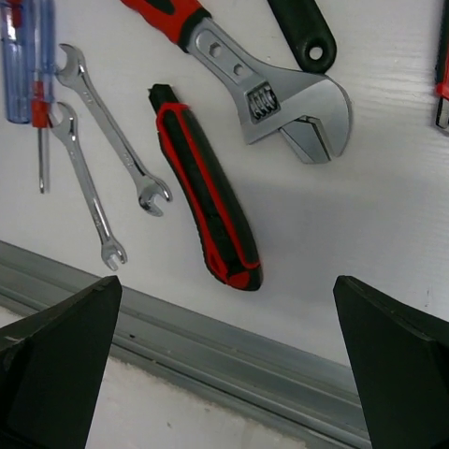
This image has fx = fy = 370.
**Question:** If the gripper sweeps from the far right of the camera view to the far left, does it pass the screwdriver at pixel (42, 60) before or after passing its current position?
**Answer:** after

**Question:** Pulling the screwdriver at pixel (42, 60) to centre it in the picture: is the leading edge its left or right side?
**Answer:** right

